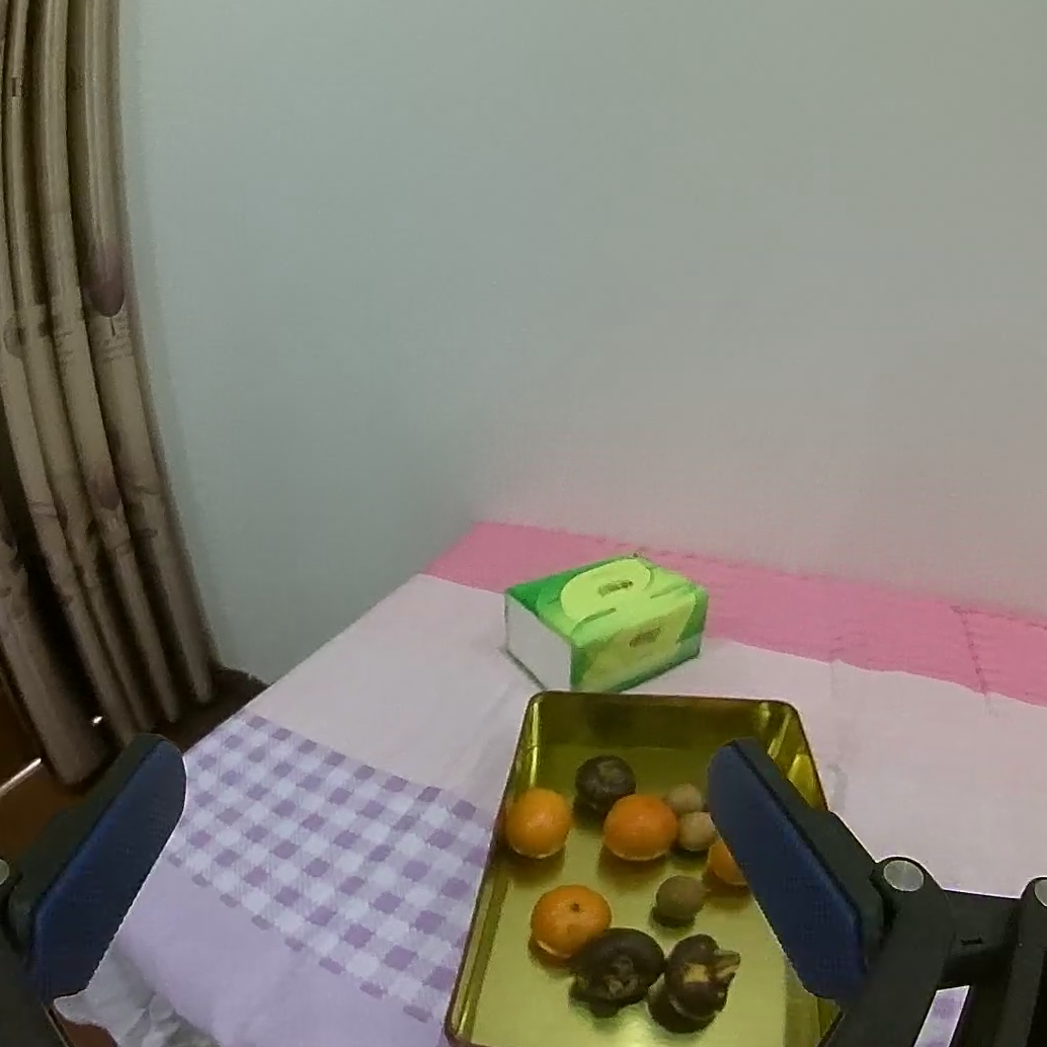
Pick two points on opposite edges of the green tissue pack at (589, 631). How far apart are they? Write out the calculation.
Real span ~ 16.3 cm
Opposite edges: (510, 653), (707, 599)
Apparent span = sqrt((707 - 510)**2 + (653 - 599)**2) = 204 px
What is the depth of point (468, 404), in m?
0.712
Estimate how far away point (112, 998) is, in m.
0.303
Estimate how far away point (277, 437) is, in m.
0.899
